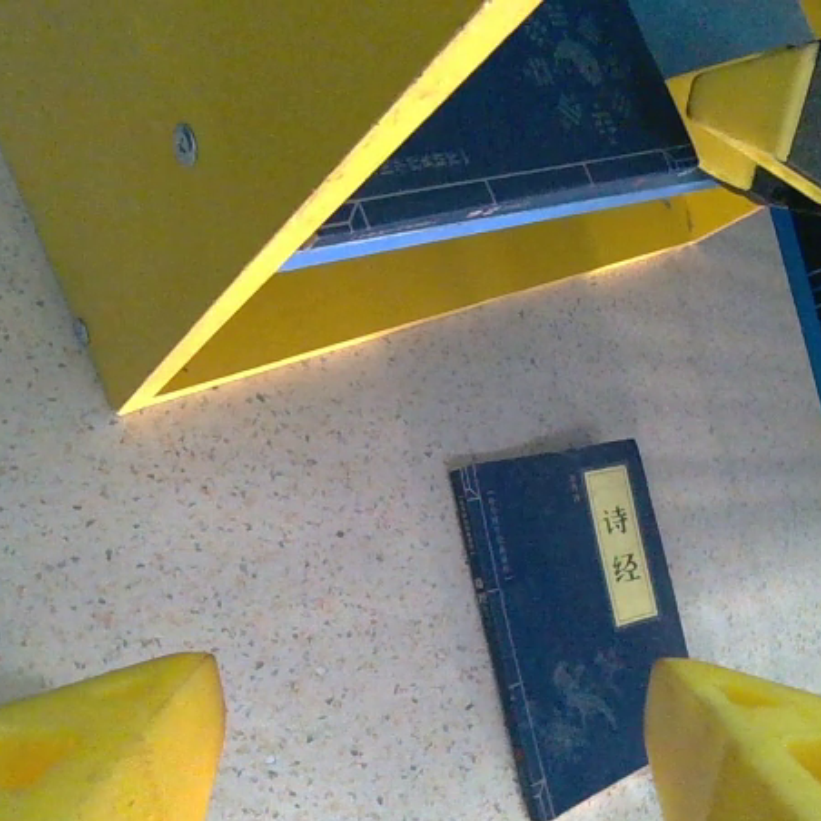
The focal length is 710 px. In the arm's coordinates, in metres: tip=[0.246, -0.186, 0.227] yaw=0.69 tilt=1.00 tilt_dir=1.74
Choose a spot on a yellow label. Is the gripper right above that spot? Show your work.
Yellow label: at (611, 494)
Spot straight below the gripper: (74, 686)
Offset right in the picture ≈ 0.275 m
Offset up in the picture ≈ 0.110 m
Picture right, in the arm's axes = (cos(yaw), sin(yaw)) = (cos(0.69), sin(0.69)) = (0.771, 0.637)
Picture up, in the arm's axes = (-sin(yaw), cos(yaw)) = (-0.637, 0.771)
Move = offset right * picture right + offset up * picture up = 0.275 * (0.771, 0.637) + 0.110 * (-0.637, 0.771) = (0.142, 0.260) m
New position = tip + move = (0.246, -0.186) + (0.142, 0.260) = (0.388, 0.074) m
Length of the move = sqrt(0.142^2 + 0.260^2) = 0.296 m
Lined up (within 0.02 m)? 0.296 >= 0.02, so no
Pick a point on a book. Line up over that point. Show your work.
Book: at (562, 540)
Spot straight below the gripper: (74, 686)
Offset right in the picture ≈ 0.242 m
Offset up in the picture ≈ 0.081 m
Picture right, in the arm's axes = (cos(yaw), sin(yaw)) = (cos(0.69), sin(0.69)) = (0.771, 0.637)
Picture up, in the arm's axes = (-sin(yaw), cos(yaw)) = (-0.637, 0.771)
Move = offset right * picture right + offset up * picture up = 0.242 * (0.771, 0.637) + 0.081 * (-0.637, 0.771) = (0.135, 0.217) m
New position = tip + move = (0.246, -0.186) + (0.135, 0.217) = (0.381, 0.031) m
Length of the move = sqrt(0.135^2 + 0.217^2) = 0.256 m
Lined up before moving (within 0.02 m)? 0.256 >= 0.02, so no
